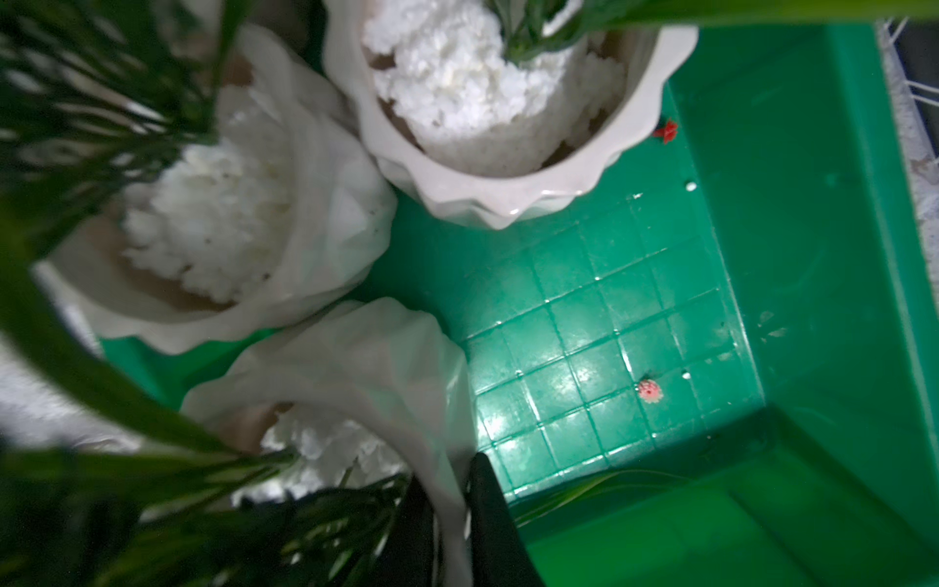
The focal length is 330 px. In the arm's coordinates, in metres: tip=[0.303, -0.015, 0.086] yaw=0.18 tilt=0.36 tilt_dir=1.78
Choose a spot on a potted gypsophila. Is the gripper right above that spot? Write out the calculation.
Potted gypsophila: pixel (503, 96)
Where the gripper would land: (458, 475)
Offset right in the picture ≈ 0.013 m
Offset up in the picture ≈ 0.102 m
Picture right, in the arm's axes = (cos(yaw), sin(yaw)) = (cos(0.18), sin(0.18)) = (0.984, 0.179)
Picture up, in the arm's axes = (-sin(yaw), cos(yaw)) = (-0.179, 0.984)
Move = offset right · picture right + offset up · picture up = 0.013 · (0.984, 0.179) + 0.102 · (-0.179, 0.984) = (-0.005, 0.103) m
Goal = tip + move = (0.303, -0.015) + (-0.005, 0.103) = (0.298, 0.088) m
Length of the move = √((-0.005)² + 0.103²) = 0.103 m
Lined up (within 0.02 m)? 0.103 ≥ 0.02, so no
